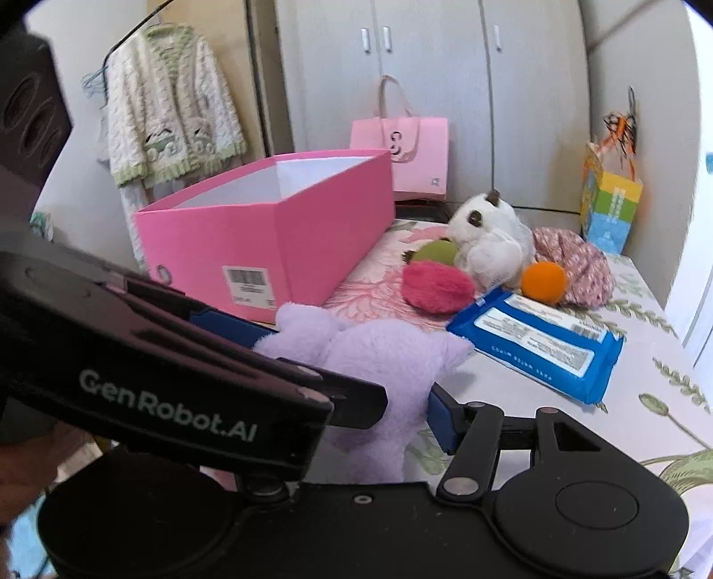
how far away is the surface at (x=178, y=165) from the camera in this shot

approx. 953 mm

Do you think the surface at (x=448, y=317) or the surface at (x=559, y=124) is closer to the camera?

the surface at (x=448, y=317)

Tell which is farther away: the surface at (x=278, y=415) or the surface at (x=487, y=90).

the surface at (x=487, y=90)

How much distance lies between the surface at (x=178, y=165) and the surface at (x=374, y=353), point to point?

approx. 1175 mm

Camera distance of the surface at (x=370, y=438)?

approx. 123 mm

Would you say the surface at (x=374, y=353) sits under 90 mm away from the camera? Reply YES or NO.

NO

